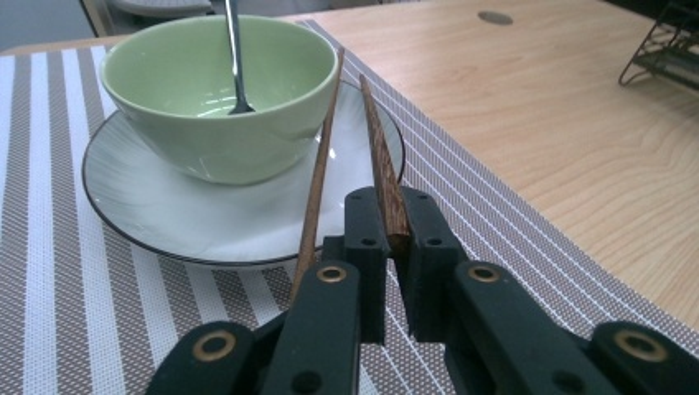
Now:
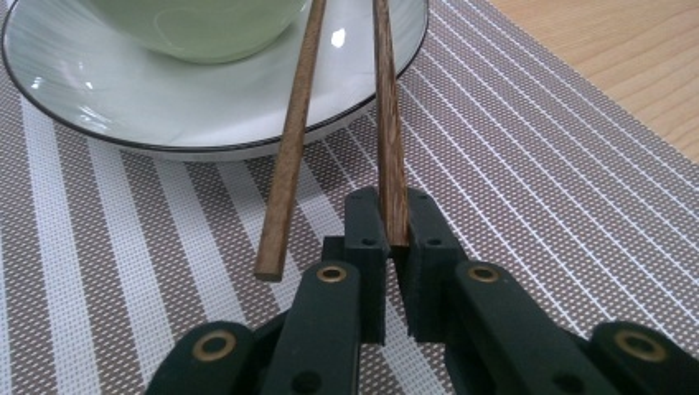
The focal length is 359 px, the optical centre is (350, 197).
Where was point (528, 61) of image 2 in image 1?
[482, 187]
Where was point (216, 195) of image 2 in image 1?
[236, 295]
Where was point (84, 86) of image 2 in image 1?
[133, 202]
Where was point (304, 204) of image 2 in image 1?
hidden
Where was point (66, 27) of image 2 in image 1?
[124, 154]
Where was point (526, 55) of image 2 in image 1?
[481, 181]
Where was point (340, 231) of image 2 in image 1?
hidden
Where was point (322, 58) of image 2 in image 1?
[322, 182]
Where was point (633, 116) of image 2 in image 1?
[562, 233]
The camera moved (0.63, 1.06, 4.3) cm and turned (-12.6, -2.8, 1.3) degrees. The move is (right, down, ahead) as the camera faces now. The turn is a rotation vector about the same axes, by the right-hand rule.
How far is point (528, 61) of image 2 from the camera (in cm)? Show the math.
Same point in image 1: (482, 187)
Lens distortion: small
Without the rotation = (482, 187) rotated by (12.6, 2.8, -1.3) degrees = (506, 102)
Disparity in y = 102 - 61 = 41 px
Pixels from centre = 102 - 197 = -95 px
Depth = (focal length * move down - pixels from centre * move ahead) / disparity = (359 * 1.06 - (-95) * 4.3) / 41 = (380.54 - (-408.5)) / 41 = 789.04 / 41 = 19.2 cm
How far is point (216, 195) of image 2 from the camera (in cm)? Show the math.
Same point in image 1: (236, 295)
Lens distortion: small
Without the rotation = (236, 295) rotated by (12.6, 2.8, -1.3) degrees = (260, 215)
Disparity in x = 260 - 216 = 44 px
Pixels from centre = 260 - 350 = -90 px
Depth = (focal length * move right - pixels from centre * move ahead) / disparity = (359 * 0.63 - (-90) * 4.3) / 44 = (226.17 - (-387)) / 44 = 613.17 / 44 = 13.9 cm
